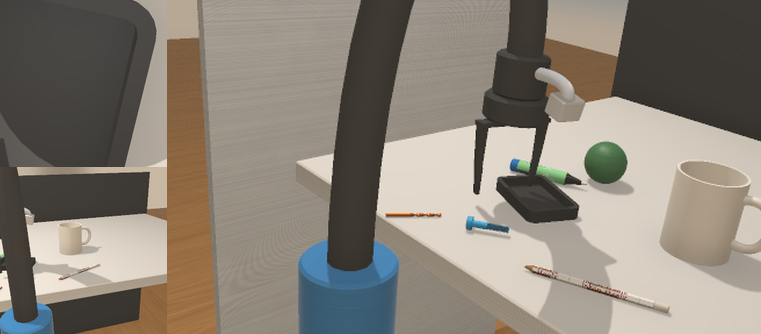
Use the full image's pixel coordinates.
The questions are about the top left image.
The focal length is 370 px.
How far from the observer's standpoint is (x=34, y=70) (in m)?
0.128

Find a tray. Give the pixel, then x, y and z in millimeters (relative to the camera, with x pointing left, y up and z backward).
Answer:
[27,91], at (19, -2, -130)

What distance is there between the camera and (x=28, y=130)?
133 millimetres

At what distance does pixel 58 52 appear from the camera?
4.94 inches

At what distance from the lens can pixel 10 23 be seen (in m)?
0.124

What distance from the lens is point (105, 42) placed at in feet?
0.406

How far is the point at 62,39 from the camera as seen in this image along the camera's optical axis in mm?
124
